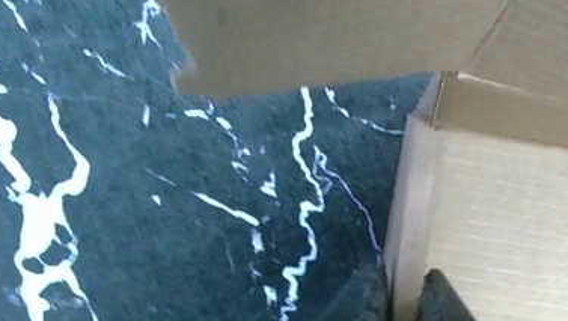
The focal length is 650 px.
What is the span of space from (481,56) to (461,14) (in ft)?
0.055

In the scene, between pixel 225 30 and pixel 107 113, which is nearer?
pixel 225 30

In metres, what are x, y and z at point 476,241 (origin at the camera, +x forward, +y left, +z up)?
(0.165, -0.051, -0.021)

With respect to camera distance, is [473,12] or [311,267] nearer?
[473,12]

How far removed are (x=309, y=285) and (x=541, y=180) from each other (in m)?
0.068

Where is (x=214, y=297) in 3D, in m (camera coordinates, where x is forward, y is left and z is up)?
(0.181, 0.018, -0.037)

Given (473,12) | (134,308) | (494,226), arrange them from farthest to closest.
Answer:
(134,308) → (494,226) → (473,12)

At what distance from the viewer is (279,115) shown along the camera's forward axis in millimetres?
174

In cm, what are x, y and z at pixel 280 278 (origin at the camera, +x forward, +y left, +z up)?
(17.9, 0.0, -3.2)

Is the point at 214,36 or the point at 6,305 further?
the point at 6,305

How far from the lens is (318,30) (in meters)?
0.105

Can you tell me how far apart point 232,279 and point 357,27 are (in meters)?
0.097

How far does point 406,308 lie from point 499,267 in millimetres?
56

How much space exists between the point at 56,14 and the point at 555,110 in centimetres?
12.4

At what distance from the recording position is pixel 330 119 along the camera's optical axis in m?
0.173

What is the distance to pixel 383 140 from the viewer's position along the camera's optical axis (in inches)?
6.76

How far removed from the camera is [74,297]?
0.608ft

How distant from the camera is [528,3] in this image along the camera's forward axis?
0.090 metres

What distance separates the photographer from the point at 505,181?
161 millimetres

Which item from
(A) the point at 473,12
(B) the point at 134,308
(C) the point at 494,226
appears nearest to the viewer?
(A) the point at 473,12

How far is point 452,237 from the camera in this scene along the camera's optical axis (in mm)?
165

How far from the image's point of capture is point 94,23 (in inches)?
6.97

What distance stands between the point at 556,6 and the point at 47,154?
136mm
